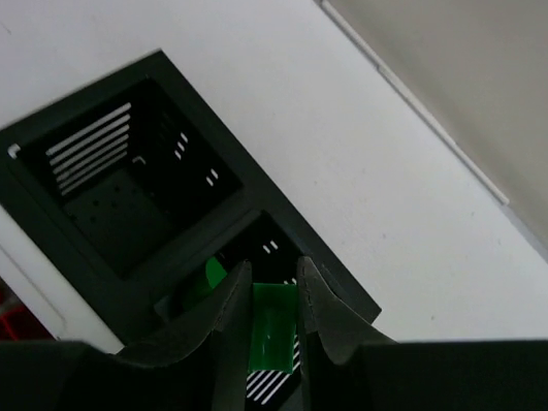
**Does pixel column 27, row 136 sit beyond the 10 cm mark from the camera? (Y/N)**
Y

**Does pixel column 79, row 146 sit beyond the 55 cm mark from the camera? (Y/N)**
N

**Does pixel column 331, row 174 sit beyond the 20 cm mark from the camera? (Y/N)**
Y

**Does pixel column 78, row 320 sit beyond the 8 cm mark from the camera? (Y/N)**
Y

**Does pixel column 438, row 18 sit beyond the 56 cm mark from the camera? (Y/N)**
N

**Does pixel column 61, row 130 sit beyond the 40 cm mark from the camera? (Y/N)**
N

